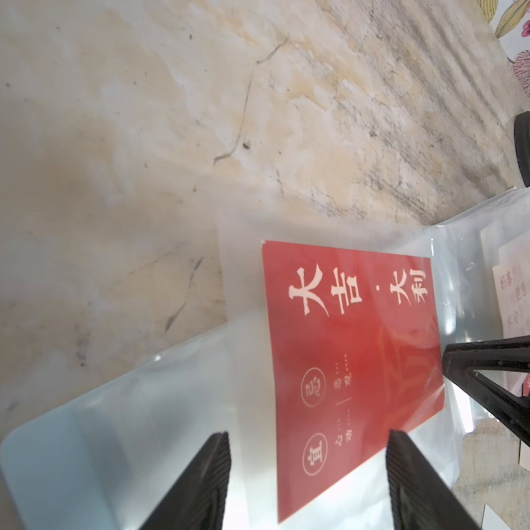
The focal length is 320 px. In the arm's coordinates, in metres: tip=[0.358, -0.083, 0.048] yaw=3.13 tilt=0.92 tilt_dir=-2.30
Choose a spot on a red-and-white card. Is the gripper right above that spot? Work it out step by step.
Red-and-white card: pixel (354, 328)
Going straight down, the gripper lands at: (247, 424)
Gap right in the image ~ 0.055 m
Gap up in the image ~ 0.035 m
Image right, in the arm's axes = (cos(yaw), sin(yaw)) = (cos(3.13), sin(3.13)) = (-1.000, 0.012)
Image up, in the arm's axes = (-sin(yaw), cos(yaw)) = (-0.012, -1.000)
Move = gap right * image right + gap up * image up = 0.055 * (-1.000, 0.012) + 0.035 * (-0.012, -1.000) = (-0.055, -0.034) m
Target = tip + move = (0.358, -0.083) + (-0.055, -0.034) = (0.303, -0.117) m
Distance to move = sqrt((-0.055)**2 + (-0.034)**2) = 0.065 m
Lined up (within 0.02 m)? 0.065 >= 0.02, so no
